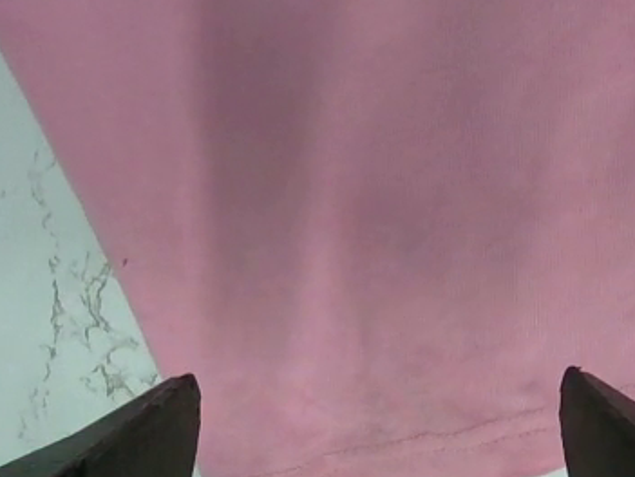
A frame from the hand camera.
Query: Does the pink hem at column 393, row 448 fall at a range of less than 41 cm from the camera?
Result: yes
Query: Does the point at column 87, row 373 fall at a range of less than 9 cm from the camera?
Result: no
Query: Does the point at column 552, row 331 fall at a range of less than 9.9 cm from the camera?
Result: no
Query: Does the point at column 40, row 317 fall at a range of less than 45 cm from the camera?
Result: yes
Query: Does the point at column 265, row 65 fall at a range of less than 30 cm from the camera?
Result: yes
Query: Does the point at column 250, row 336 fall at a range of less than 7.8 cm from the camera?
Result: no
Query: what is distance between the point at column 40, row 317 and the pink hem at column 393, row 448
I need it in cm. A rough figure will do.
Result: 10
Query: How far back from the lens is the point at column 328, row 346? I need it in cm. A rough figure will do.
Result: 19
